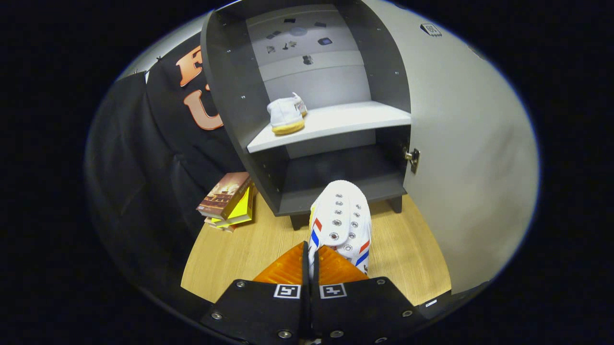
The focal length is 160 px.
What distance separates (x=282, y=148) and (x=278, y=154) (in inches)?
2.36

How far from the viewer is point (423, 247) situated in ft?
0.974

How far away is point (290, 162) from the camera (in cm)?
57.6

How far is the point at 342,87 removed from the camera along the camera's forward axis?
417mm

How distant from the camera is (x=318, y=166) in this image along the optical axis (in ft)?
1.687

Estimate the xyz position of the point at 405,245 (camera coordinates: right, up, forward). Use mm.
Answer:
(248, -203, 327)

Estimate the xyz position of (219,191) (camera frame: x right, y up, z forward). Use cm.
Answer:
(-36.5, -6.0, 55.1)

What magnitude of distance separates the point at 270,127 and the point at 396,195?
0.372m

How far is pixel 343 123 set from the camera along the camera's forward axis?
262 mm

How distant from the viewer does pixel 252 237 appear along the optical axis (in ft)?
1.520

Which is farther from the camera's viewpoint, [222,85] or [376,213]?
[376,213]

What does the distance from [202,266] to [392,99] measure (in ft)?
2.749

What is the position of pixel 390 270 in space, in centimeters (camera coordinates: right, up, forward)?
(19.2, -25.4, 28.3)

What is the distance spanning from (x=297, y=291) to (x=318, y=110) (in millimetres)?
475

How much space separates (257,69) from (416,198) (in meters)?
0.601

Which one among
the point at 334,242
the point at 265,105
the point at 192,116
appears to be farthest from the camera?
the point at 192,116

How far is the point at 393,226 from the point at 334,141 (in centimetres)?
39.8

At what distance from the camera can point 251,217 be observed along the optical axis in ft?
1.645

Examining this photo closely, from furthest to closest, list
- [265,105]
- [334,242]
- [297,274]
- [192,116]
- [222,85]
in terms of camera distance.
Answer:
[192,116]
[265,105]
[222,85]
[334,242]
[297,274]

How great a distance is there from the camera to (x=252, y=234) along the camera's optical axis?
1.566 feet

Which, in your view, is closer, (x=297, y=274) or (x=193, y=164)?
(x=297, y=274)

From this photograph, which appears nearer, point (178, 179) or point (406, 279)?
point (406, 279)

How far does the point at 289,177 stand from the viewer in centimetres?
50.6
